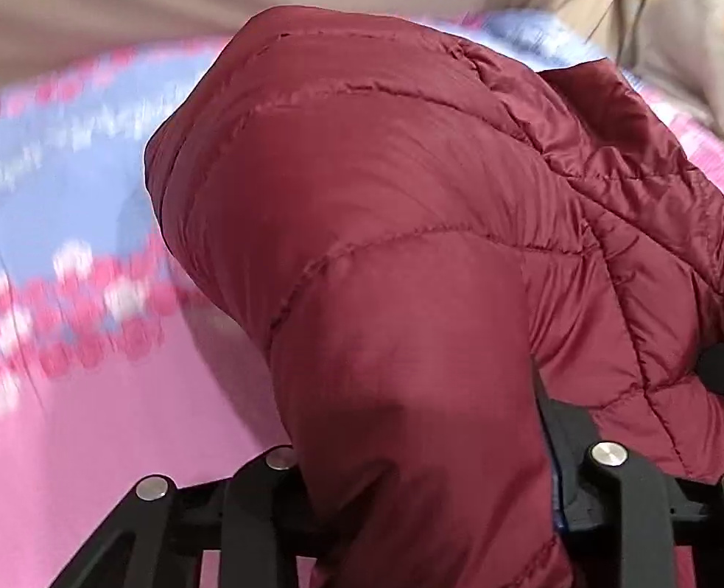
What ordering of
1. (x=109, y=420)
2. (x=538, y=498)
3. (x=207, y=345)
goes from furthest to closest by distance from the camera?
(x=207, y=345), (x=109, y=420), (x=538, y=498)

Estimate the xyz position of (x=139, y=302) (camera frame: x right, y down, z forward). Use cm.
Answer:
(-16.6, 0.9, 30.7)

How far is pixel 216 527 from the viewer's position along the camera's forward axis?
7.0 cm

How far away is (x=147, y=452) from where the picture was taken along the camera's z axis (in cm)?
23.7

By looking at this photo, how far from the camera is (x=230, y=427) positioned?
253 millimetres

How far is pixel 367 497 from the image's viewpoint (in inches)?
2.53

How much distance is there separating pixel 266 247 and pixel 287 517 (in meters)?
0.051

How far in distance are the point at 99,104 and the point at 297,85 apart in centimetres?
42.1

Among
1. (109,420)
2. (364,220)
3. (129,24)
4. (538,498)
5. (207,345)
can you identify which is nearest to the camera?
(538,498)

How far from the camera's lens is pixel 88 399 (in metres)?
0.254

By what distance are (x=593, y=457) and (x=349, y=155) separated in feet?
0.262

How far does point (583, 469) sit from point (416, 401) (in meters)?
0.036

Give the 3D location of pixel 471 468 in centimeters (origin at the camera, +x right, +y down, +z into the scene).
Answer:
(1.6, 2.7, 6.5)

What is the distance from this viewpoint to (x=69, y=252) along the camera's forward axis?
32.8cm

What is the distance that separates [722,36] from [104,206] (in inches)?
30.41

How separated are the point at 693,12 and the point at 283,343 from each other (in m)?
0.710

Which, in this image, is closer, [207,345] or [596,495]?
[596,495]

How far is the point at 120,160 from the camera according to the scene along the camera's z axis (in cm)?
36.8

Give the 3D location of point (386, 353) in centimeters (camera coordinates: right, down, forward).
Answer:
(0.4, 0.9, 7.2)

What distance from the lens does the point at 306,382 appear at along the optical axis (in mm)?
75

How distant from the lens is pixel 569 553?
0.205 feet

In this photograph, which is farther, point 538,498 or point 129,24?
point 129,24

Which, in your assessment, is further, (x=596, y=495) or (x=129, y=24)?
(x=129, y=24)
